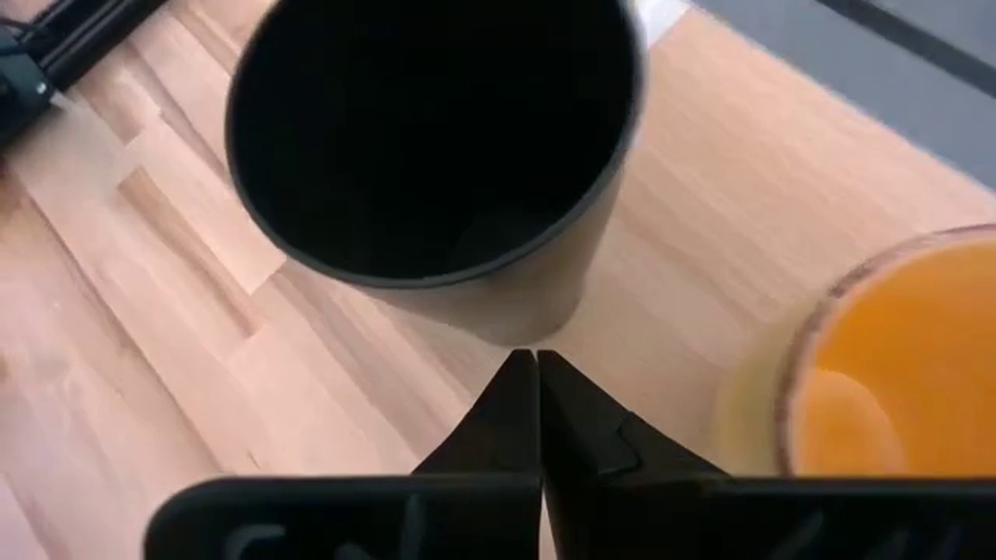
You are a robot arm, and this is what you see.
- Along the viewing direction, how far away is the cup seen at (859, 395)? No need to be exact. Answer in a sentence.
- The cup seen at (859, 395) appears at a camera distance of 7 inches.
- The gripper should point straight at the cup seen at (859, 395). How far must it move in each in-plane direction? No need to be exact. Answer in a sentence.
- Along its own axes, the gripper should go toward the cup seen at (859, 395) by 4 inches right and 1 inch down.
